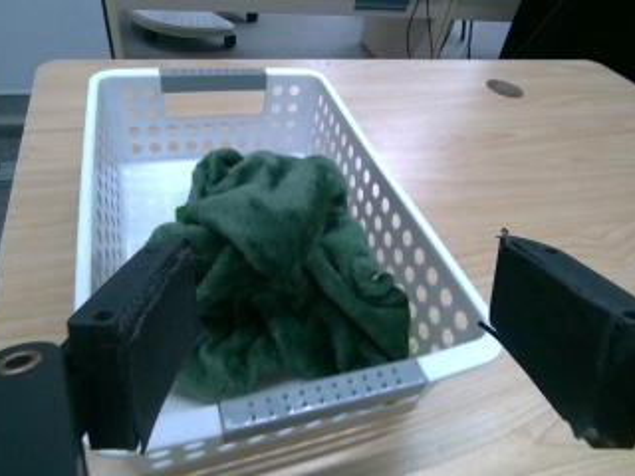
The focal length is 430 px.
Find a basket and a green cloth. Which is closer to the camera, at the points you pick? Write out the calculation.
Basket: pixel (145, 143), depth ≈ 33.8 cm
Green cloth: pixel (306, 314), depth ≈ 23.3 cm
Compare the depths: 23.3 < 33.8
Closer to the camera: green cloth
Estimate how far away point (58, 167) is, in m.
0.34
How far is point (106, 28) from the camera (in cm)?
127.6
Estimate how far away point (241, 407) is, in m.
0.15
